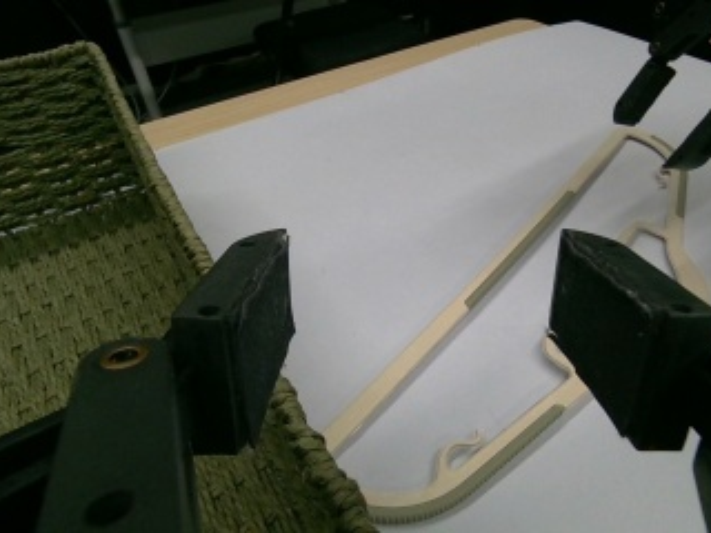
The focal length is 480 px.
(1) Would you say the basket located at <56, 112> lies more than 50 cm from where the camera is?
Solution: No.
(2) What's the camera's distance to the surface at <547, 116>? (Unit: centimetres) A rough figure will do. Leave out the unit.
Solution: 47
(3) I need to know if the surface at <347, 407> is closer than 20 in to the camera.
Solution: Yes.
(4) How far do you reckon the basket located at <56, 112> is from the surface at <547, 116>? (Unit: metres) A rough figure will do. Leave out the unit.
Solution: 0.41
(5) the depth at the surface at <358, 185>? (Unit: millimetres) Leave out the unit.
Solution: 402
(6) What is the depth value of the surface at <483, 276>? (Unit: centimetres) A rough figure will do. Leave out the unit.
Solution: 31
